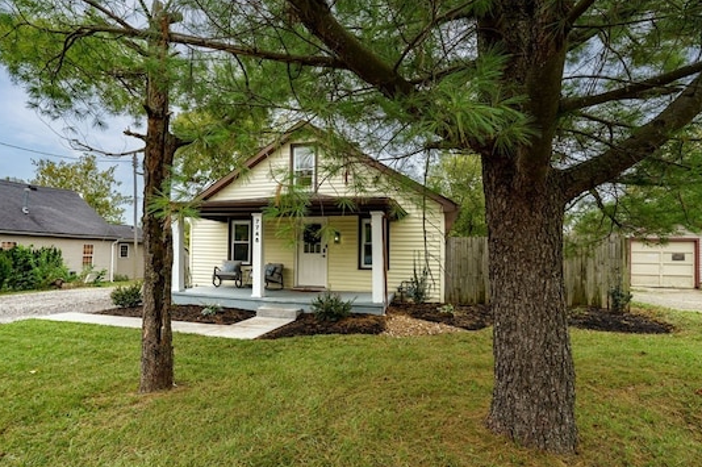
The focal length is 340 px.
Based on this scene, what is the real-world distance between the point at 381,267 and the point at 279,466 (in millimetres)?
5743

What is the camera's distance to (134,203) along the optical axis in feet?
57.1

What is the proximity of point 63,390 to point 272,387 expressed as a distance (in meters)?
2.05

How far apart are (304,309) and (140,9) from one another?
632cm

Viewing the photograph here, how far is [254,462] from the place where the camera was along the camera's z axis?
210 cm

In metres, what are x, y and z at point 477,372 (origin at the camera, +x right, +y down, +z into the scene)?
(1.36, 1.53, 3.82)

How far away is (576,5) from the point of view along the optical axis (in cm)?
170

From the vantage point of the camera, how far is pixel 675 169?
2.50 metres

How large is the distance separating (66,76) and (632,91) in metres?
4.33

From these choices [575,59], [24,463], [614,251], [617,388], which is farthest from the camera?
[614,251]

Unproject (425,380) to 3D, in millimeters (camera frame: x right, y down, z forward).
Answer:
(749, 1525, 3568)

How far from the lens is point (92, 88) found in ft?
10.4

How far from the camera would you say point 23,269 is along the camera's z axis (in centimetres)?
1230

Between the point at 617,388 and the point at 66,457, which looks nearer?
the point at 66,457

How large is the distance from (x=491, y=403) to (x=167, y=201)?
9.06 feet

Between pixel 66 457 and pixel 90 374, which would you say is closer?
pixel 66 457

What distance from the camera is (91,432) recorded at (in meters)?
2.40

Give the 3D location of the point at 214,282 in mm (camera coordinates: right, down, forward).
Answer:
(-4169, 1490, 10108)

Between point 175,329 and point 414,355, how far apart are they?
4.24m

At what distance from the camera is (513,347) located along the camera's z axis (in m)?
2.35

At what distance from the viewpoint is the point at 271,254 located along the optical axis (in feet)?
34.2

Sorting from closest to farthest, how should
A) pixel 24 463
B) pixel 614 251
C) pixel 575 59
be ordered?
pixel 24 463 < pixel 575 59 < pixel 614 251
